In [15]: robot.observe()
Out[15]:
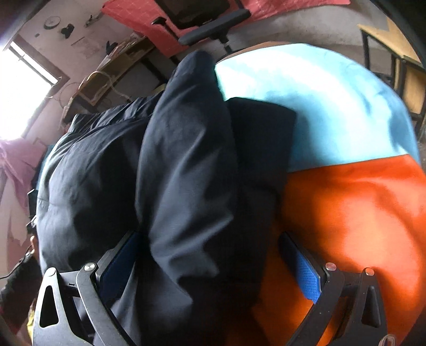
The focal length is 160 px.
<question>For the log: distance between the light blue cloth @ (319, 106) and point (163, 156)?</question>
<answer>Approx. 12.6 centimetres</answer>
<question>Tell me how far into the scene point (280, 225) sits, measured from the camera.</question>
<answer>Approx. 10.8 centimetres</answer>
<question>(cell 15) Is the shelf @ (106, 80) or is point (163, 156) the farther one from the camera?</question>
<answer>The shelf @ (106, 80)</answer>
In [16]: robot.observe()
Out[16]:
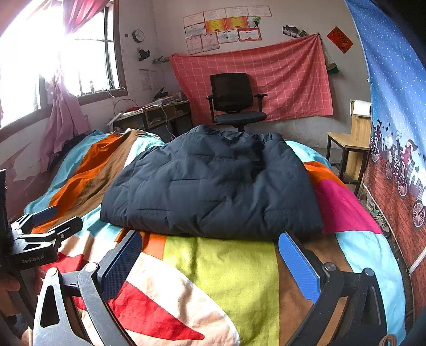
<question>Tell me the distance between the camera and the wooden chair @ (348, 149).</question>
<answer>Approx. 73.9 centimetres</answer>
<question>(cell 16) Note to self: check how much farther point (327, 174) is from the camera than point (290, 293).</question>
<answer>Approx. 22.4 centimetres</answer>
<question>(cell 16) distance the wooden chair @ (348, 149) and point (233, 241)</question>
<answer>Approx. 100.7 centimetres</answer>
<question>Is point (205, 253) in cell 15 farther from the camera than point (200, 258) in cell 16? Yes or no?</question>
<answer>No</answer>
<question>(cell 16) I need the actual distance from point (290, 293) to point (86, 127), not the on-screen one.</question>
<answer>Approx. 135.7 centimetres</answer>
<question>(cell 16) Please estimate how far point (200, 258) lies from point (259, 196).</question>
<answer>Approx. 14.6 centimetres</answer>
